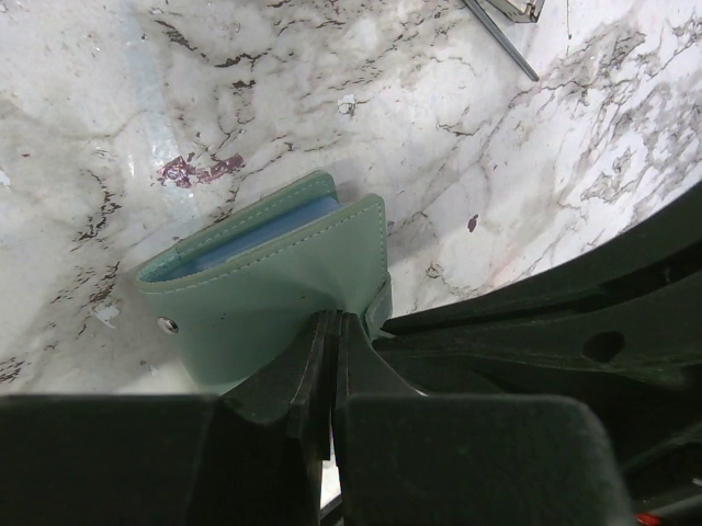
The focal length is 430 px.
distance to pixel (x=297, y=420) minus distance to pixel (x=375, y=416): 28 millimeters
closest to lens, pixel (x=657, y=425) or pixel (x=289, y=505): pixel (x=289, y=505)
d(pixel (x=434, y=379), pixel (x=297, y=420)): 96 millimeters
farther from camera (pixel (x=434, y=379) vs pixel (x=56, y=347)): pixel (x=434, y=379)
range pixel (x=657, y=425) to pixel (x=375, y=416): 108 millimeters
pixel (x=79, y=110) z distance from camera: 101 millimeters
